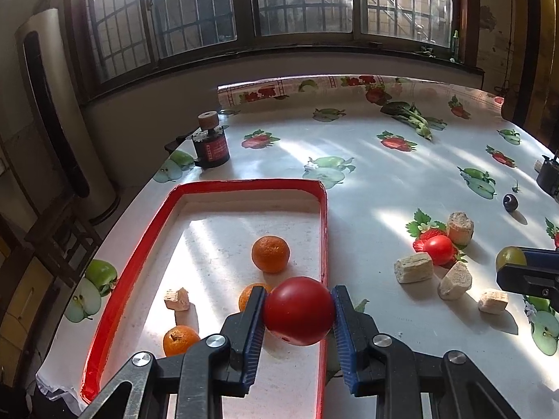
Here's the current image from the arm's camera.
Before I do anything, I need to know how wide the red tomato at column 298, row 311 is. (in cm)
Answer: Approximately 3.2 centimetres.
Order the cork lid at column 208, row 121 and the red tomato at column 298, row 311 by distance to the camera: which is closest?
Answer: The red tomato.
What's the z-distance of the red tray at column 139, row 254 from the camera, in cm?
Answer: Approximately 24.5 centimetres.
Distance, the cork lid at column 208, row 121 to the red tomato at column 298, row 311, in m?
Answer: Approximately 0.367 metres.
